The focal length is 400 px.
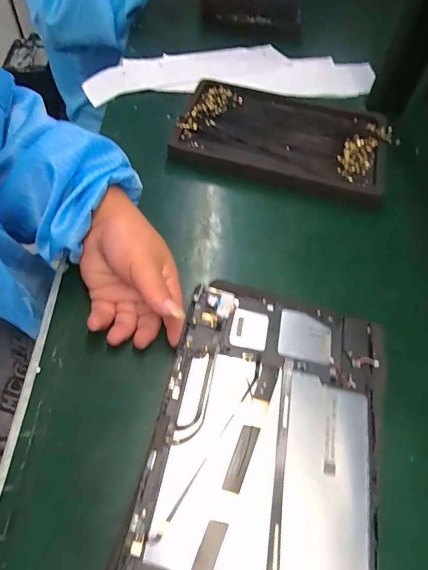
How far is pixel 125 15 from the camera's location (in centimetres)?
66.7

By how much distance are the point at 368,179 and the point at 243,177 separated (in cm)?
14.3

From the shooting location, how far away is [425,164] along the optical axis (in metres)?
0.50

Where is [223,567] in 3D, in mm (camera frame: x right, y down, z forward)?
(6, 166, 236)

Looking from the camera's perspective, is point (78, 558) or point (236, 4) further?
point (236, 4)

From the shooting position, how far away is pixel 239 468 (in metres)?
0.27

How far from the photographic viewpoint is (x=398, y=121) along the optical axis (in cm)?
55.9

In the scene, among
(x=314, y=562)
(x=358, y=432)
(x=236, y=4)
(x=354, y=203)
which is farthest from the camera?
(x=236, y=4)

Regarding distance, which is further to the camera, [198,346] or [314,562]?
[198,346]

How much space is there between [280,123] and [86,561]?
489 mm

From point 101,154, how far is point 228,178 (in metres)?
0.18

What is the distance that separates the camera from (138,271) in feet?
1.04

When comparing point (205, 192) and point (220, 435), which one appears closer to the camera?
point (220, 435)

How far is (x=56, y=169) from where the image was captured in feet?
1.02

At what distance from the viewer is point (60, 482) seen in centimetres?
27.5

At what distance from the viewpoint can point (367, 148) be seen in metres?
0.48

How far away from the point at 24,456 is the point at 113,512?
0.08 m

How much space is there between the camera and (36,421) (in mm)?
299

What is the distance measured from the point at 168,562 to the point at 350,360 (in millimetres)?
188

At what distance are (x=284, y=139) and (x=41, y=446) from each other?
41.7 cm

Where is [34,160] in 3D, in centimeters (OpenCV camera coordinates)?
(-13.8, -9.6, 30.9)

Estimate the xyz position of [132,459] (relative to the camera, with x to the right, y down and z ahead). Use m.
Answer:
(-0.057, 0.123, 0.284)

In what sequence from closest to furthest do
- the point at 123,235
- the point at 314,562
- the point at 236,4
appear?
the point at 314,562
the point at 123,235
the point at 236,4
